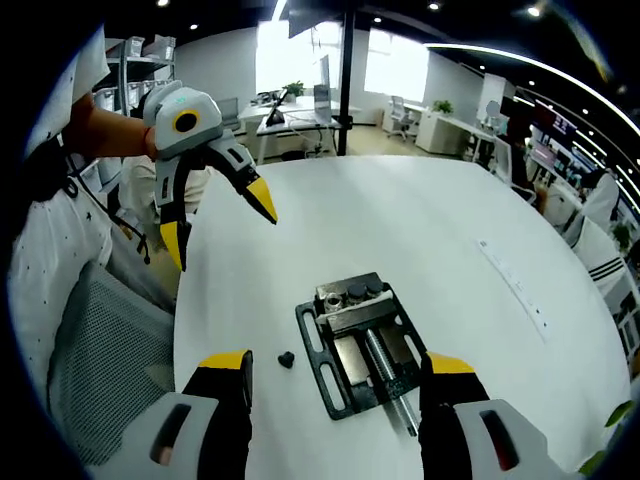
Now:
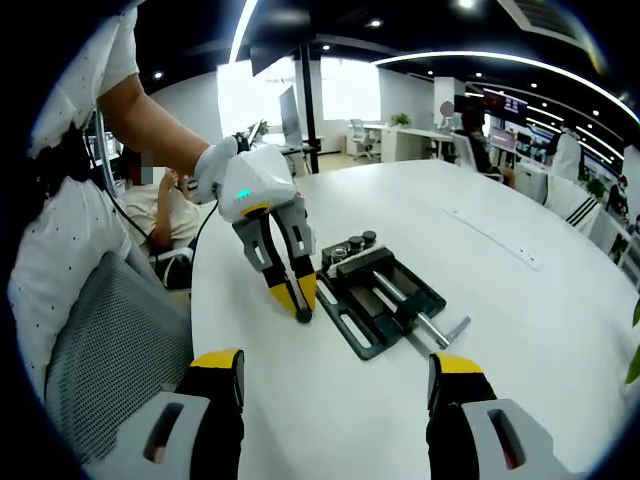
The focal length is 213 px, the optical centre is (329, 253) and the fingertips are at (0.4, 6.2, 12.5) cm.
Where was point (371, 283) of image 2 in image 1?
[362, 340]
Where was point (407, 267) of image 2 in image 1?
[410, 320]
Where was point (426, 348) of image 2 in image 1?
[400, 423]
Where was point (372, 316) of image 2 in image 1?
[351, 384]
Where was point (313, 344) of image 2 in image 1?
[288, 391]
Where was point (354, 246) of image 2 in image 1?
[353, 297]
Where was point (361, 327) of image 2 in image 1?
[339, 385]
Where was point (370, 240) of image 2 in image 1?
[374, 292]
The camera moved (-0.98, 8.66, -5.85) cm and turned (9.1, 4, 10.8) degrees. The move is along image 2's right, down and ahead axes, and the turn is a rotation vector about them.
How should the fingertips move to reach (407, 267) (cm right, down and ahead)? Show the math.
Same point in image 1: (410, 320)
Lens distortion: small
Corrected for the turn = (410, 320) rotated by (-9.1, -4, -10.8) degrees = (412, 341)
Parallax in y = 341 - 267 = 74 px
Pixels from centre = 341 - 253 = 88 px
Depth = (focal length × move down - pixels from centre × move ahead) / parallax = (213 × 8.66 - 88 × (-5.85)) / 74 = (1844.58 - (-514.8)) / 74 = 2359.38 / 74 = 31.9 cm
Right of the camera ≈ 12.2 cm
Down from the camera ≈ 2.2 cm
Offset = (right, down, depth) - fingertips = (12.2, 2.2, 31.9) - (0.4, 6.2, 12.5) = (11.8, -4.0, 19.4) cm
Would the fingertips close on that exact spot? no
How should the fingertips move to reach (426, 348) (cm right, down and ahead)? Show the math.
Same point in image 1: (400, 423)
Lens distortion: too large to triangulate
Estimated depth ≈ 21.0 cm
Right of the camera ≈ 11.1 cm
Down from the camera ≈ 10.9 cm
Offset = (right, down, depth) - fingertips = (11.1, 10.9, 21.0) - (0.4, 6.2, 12.5) = (10.7, 4.7, 8.5) cm
Would the fingertips close on that exact spot? no
